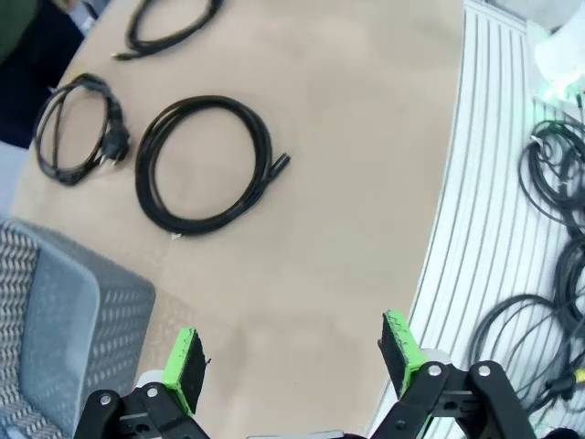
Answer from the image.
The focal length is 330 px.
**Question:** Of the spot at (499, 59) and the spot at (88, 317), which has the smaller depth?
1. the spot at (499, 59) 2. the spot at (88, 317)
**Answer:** 2

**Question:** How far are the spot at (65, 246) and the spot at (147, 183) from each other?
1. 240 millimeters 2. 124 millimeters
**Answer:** 2

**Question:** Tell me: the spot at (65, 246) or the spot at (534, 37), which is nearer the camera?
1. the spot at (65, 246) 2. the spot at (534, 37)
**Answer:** 1

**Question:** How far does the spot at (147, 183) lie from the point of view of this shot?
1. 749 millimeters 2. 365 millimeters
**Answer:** 2

